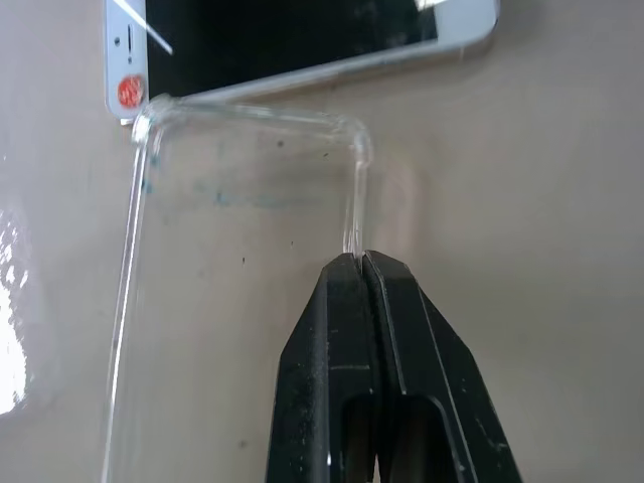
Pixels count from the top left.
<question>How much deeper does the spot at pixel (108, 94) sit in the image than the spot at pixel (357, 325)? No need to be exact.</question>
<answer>63mm</answer>
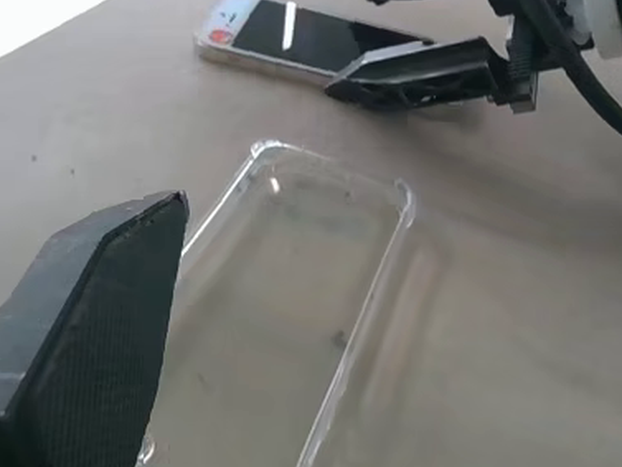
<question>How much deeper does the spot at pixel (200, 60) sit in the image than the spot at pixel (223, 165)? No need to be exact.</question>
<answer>45mm</answer>
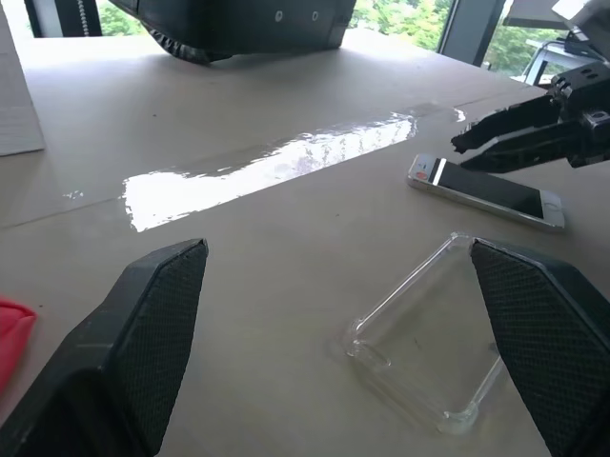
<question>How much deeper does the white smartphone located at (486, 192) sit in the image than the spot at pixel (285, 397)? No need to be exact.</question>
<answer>147mm</answer>
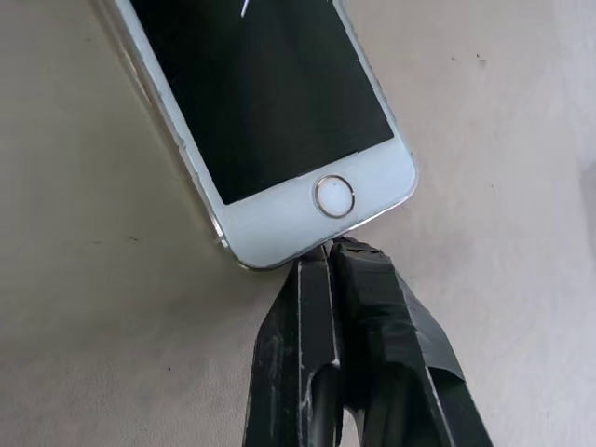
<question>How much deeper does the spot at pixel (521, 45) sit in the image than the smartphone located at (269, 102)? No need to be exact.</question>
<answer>55mm</answer>
